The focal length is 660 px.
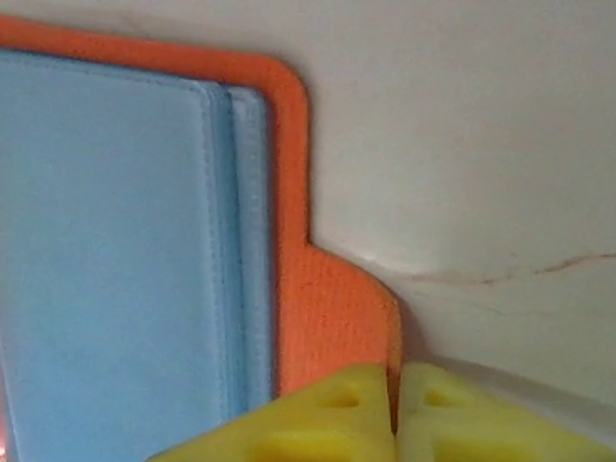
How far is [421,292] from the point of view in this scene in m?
0.10

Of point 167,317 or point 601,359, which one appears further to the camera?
point 167,317

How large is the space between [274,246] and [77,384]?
0.06 metres

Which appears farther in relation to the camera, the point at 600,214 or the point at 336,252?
the point at 336,252

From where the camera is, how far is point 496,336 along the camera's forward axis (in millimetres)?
97

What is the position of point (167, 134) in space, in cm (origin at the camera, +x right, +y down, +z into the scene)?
(-2.1, -1.5, 10.3)

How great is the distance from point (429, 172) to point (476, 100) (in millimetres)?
13

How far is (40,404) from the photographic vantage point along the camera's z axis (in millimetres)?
142

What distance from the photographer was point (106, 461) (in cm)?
13.9

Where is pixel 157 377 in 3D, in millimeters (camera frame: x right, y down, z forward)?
(-26, 26, 123)

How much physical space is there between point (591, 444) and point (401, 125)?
4.7 centimetres

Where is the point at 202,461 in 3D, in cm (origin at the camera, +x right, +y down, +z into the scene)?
(-1.0, 2.3, 7.1)

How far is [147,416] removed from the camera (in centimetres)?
12.8

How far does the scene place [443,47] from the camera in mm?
84

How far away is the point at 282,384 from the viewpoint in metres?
0.12

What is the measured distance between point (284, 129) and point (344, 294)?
0.090 ft

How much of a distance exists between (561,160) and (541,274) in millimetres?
17

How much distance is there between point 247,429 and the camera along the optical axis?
76mm

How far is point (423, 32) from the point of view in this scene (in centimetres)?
8.5

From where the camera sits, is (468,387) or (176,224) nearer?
(468,387)
